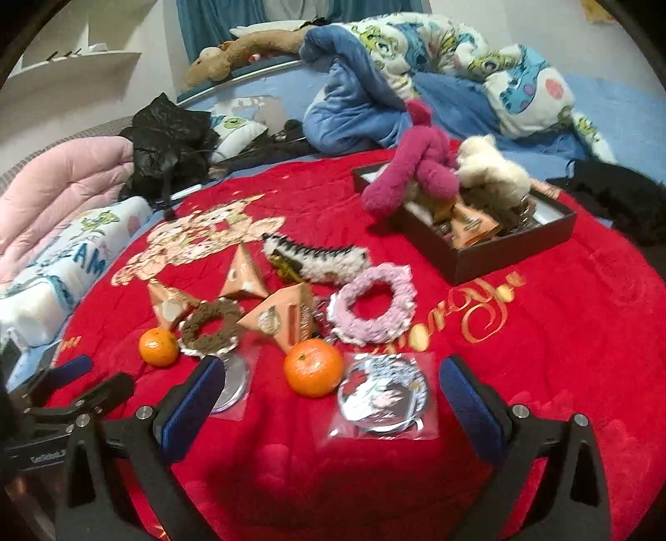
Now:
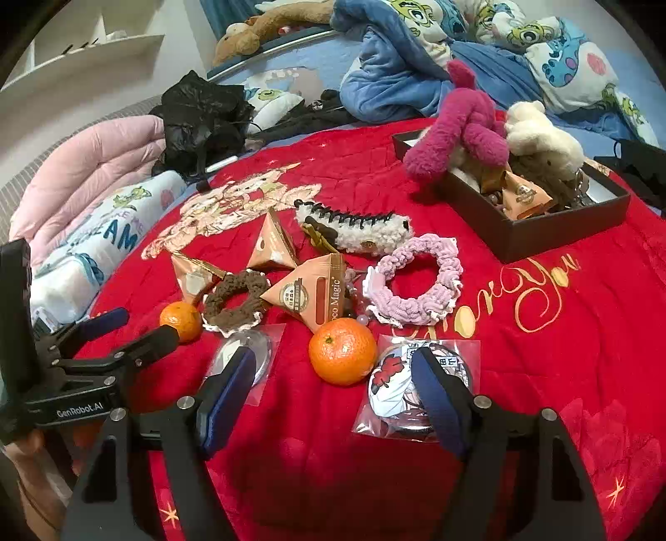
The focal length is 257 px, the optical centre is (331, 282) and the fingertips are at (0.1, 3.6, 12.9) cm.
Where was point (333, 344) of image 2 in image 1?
[306, 361]
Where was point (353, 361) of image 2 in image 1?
[324, 375]
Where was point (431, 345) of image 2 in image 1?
[390, 359]
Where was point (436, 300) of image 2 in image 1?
[392, 320]
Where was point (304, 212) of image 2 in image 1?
[271, 245]
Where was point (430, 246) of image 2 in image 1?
[385, 275]
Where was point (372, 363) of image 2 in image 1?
[340, 376]
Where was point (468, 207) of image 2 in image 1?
[419, 237]
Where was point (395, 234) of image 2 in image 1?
[354, 265]
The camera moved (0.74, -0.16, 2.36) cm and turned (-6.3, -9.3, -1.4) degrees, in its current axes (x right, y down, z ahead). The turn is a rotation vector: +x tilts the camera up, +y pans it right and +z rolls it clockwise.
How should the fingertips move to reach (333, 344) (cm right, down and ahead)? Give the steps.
In image 1: (306, 361)
Lens distortion: too large to triangulate
Estimated depth ≈ 13.4 cm
Right of the camera = (x - centre x) * depth / focal length = (333 - 331) * 13.4 / 257 = 0.1 cm
Down from the camera = (y - centre y) * depth / focal length = (344 - 282) * 13.4 / 257 = 3.2 cm
From the fingertips = (right, down, depth) - fingertips = (0.1, 3.2, 13.4) - (0.1, 3.6, 12.9) = (0.0, -0.4, 0.5) cm
Between the fingers? maybe
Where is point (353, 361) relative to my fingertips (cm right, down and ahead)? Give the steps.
In image 1: (324, 375)
Lens distortion: too large to triangulate
Estimated depth ≈ 12.9 cm
Right of the camera ≈ 1.2 cm
Down from the camera ≈ 4.1 cm
From the fingertips = (right, down, depth) - fingertips = (1.2, 4.1, 12.9) - (0.1, 3.6, 12.9) = (1.1, 0.5, 0.0) cm
Between the fingers? yes
